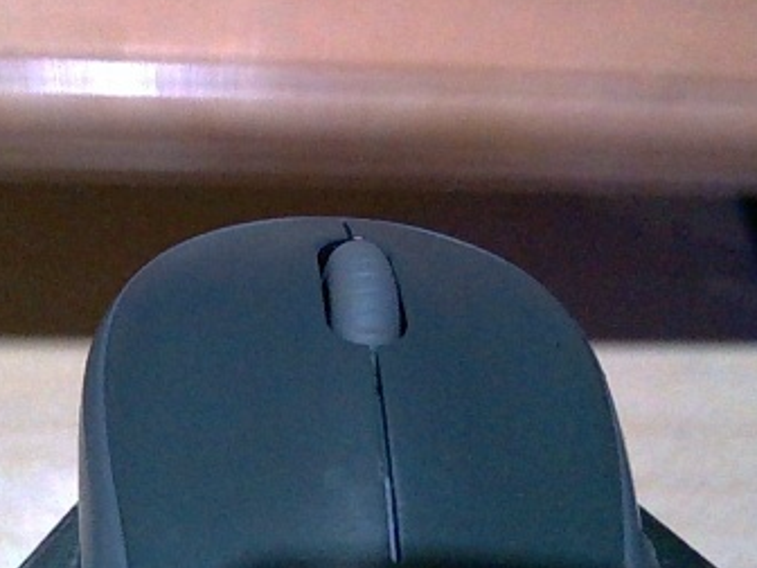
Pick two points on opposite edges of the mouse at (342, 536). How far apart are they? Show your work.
Physical span ≈ 5.2 cm
Opposite edges: (79, 535), (642, 539)
Apparent span = sqrt((642 - 79)^2 + (539 - 535)^2) = 563 px
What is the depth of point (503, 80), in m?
0.144
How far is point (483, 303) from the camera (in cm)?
9.6
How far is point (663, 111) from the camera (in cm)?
14.4
